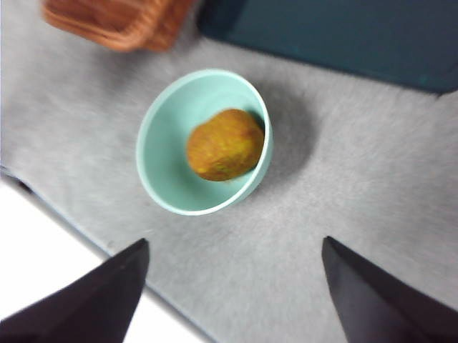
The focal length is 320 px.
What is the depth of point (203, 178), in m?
0.279
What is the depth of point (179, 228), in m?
0.311
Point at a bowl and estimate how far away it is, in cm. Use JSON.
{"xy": [202, 93], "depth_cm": 28.7}
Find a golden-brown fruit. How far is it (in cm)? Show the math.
Position in the image: (225, 146)
Edge pixels: (192, 169), (258, 125)
Apparent span = √((258 - 192)² + (169 - 125)²) = 79 px
Actual span ≈ 6.7 cm
Depth = focal length · actual span / apparent span = 320 · 6.7 / 79 = 27.1 cm
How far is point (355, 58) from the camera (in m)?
0.272
